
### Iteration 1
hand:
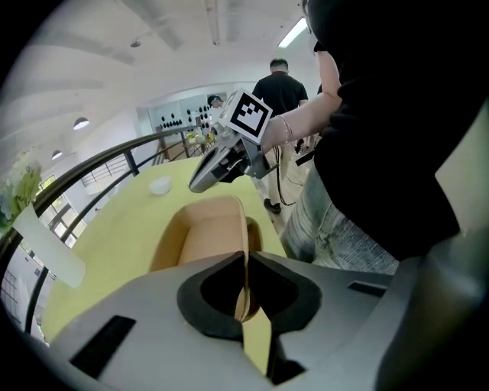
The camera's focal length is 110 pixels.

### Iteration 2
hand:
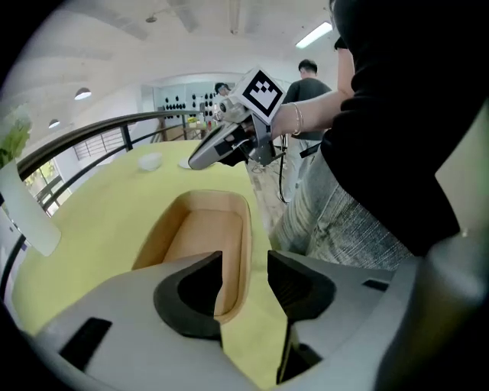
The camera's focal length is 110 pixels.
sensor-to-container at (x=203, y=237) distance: 19 centimetres
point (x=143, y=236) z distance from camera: 17 centimetres
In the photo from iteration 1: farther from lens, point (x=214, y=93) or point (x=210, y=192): Point (x=214, y=93)
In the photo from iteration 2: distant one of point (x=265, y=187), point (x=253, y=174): Point (x=253, y=174)
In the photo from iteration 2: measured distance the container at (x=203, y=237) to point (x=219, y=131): 18 centimetres
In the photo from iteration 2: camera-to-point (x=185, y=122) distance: 179 centimetres
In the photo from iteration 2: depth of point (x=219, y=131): 18 centimetres
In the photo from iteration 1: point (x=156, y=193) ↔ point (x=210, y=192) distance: 23 centimetres
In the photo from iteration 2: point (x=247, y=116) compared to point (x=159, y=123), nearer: Point (x=247, y=116)
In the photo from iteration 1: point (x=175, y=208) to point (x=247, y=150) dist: 31 centimetres
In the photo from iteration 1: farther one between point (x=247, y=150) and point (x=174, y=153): Point (x=174, y=153)
